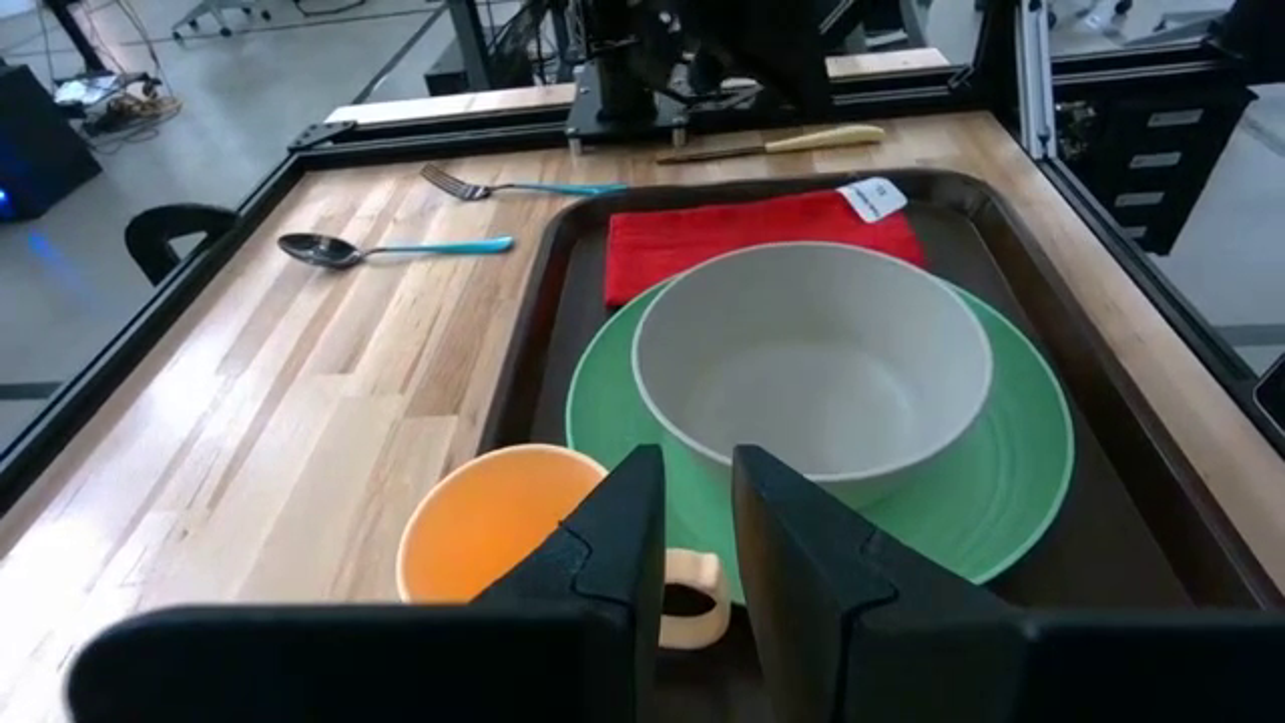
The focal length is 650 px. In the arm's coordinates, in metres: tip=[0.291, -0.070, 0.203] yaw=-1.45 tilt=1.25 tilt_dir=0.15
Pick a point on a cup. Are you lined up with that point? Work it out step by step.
Cup: at (484, 519)
Spot straight below the gripper: below the picture
Gap right in the picture ≈ -0.088 m
Gap up in the picture ≈ 0.094 m
Picture right, in the arm's axes = (cos(yaw), sin(yaw)) = (cos(-1.45), sin(-1.45)) = (0.121, -0.993)
Picture up, in the arm's axes = (-sin(yaw), cos(yaw)) = (0.993, 0.121)
Move = gap right · picture right + gap up · picture up = -0.088 · (0.121, -0.993) + 0.094 · (0.993, 0.121) = (0.083, 0.099) m
New position = tip + move = (0.291, -0.070) + (0.083, 0.099) = (0.374, 0.029) m
Length of the move = √(0.083² + 0.099²) = 0.129 m
Lined up (within 0.02 m)? 0.129 ≥ 0.02, so no
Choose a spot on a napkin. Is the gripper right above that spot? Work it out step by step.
Napkin: at (663, 242)
Spot straight below the gripper: below the picture
Gap right in the picture ≈ -0.014 m
Gap up in the picture ≈ 0.392 m
Picture right, in the arm's axes = (cos(yaw), sin(yaw)) = (cos(-1.45), sin(-1.45)) = (0.121, -0.993)
Picture up, in the arm's axes = (-sin(yaw), cos(yaw)) = (0.993, 0.121)
Move = gap right · picture right + gap up · picture up = -0.014 · (0.121, -0.993) + 0.392 · (0.993, 0.121) = (0.388, 0.061) m
New position = tip + move = (0.291, -0.070) + (0.388, 0.061) = (0.679, -0.009) m
Length of the move = √(0.388² + 0.061²) = 0.393 m
Lined up (within 0.02 m)? 0.393 ≥ 0.02, so no
